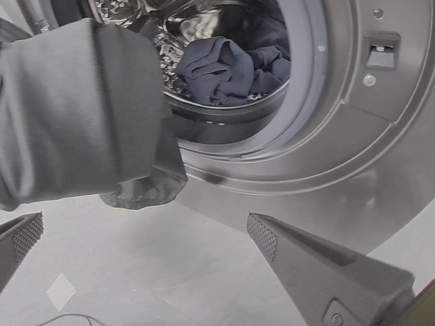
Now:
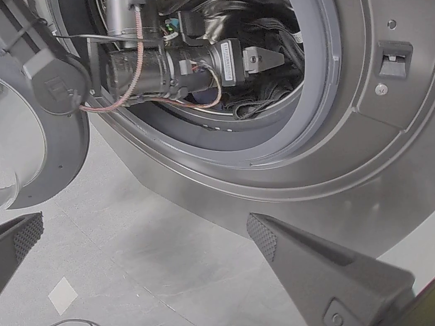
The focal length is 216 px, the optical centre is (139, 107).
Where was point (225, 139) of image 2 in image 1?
[217, 133]
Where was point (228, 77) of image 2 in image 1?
moved
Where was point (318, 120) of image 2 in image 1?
[307, 112]
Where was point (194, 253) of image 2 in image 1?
[189, 246]
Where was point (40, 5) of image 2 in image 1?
[30, 0]
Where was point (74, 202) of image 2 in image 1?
[70, 197]
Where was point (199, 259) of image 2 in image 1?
[194, 253]
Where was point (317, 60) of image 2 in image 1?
[303, 51]
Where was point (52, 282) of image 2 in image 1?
[50, 278]
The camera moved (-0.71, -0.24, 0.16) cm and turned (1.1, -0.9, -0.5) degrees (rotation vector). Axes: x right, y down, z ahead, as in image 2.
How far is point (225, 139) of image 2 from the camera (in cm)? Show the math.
In image 1: (217, 133)
Lens distortion: too large to triangulate
Depth ≈ 28.3 cm
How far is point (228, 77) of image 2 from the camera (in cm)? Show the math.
In image 1: it moved, so can't triangulate
Depth ≈ 22.5 cm
